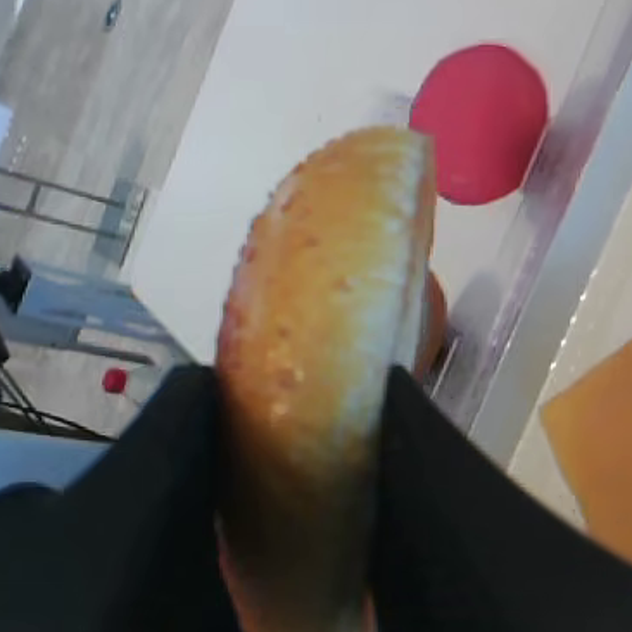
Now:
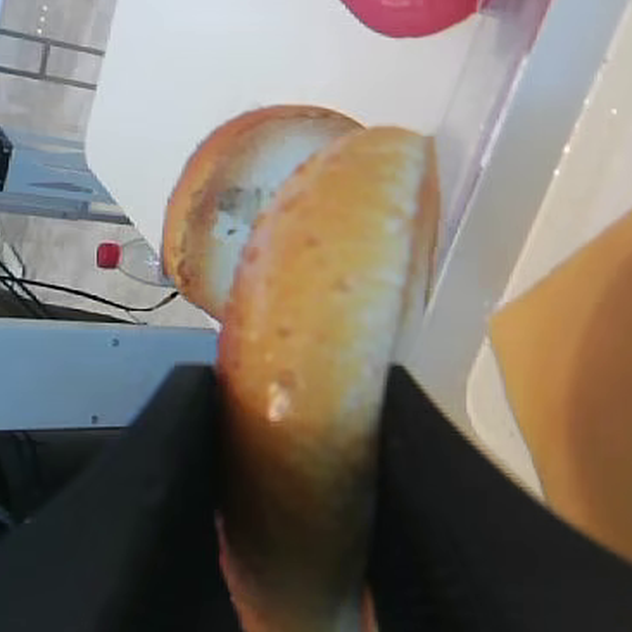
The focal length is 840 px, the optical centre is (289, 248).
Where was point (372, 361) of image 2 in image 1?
moved
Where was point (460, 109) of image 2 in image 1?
[505, 259]
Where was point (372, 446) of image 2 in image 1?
on the gripper
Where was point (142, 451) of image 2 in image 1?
on the gripper
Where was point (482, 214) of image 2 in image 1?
[522, 337]
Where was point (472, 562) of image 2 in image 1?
on the gripper
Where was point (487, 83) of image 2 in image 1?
[527, 242]
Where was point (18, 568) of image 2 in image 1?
on the gripper
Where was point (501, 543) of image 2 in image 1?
on the gripper
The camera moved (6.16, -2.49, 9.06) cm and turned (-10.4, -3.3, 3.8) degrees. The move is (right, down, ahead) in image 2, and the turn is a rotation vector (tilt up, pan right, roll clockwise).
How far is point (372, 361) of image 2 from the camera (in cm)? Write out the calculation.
Match in image 1: it moved, so can't triangulate
Depth ≈ 10.6 cm
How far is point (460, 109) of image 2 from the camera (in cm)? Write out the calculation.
Match in image 1: (505, 259)
Lens distortion: small
With the camera's turn undone = (505, 259) rotated by (10.4, 3.3, -3.8) degrees = (557, 88)
Parallax in x = 557 - 460 = 97 px
Pixels from centre = 557 - 289 = 268 px
Depth = (focal length · move right - pixels from centre · move ahead) / parallax = (840 · 6.16 - 268 · 9.06) / 97 = (5174.4 - 2428.08) / 97 = 2746.32 / 97 = 28.3 cm
